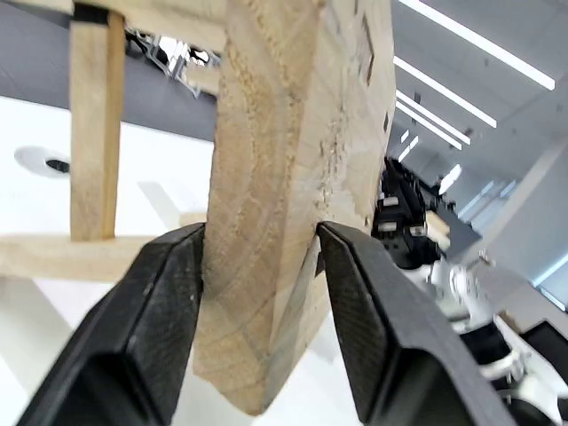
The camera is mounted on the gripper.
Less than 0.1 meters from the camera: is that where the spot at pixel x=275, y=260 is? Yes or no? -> yes
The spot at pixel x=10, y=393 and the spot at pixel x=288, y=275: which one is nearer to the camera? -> The spot at pixel x=288, y=275 is closer.
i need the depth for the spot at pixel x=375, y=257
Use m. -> Estimated at 0.068 meters.
